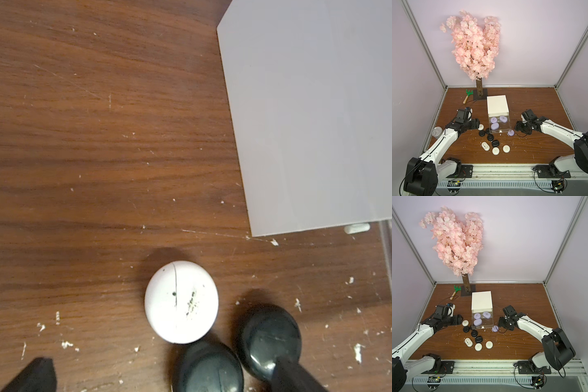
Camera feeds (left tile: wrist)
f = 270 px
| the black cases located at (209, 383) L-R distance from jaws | 3.0 cm to the right |
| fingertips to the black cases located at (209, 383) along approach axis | 4.2 cm |
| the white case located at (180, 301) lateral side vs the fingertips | right |
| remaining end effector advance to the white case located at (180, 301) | 6.6 cm |
